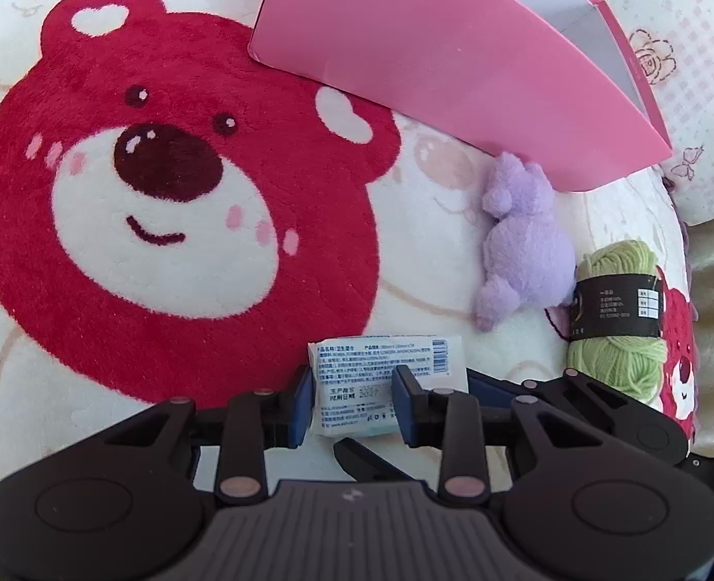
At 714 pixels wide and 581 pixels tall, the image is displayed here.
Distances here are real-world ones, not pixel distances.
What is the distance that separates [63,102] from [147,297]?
0.379 feet

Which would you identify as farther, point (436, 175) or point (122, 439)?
point (436, 175)

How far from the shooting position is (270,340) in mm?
162

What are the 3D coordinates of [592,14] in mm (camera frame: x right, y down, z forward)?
(242, -279, 255)

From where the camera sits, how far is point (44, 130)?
0.414 feet

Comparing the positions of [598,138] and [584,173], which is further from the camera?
[584,173]

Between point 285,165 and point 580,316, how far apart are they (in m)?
0.22

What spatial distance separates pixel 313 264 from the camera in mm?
179

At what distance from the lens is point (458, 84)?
0.621 feet

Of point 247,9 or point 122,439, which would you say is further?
point 247,9

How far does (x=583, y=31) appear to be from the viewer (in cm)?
27.2

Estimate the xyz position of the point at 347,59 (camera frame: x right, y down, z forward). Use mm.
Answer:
(-5, -124, 180)

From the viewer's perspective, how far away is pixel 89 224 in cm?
13.3

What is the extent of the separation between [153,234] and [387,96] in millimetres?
153

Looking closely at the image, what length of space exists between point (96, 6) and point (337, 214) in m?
0.21

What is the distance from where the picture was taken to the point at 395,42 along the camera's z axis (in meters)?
0.16

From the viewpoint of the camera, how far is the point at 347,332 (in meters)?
0.18
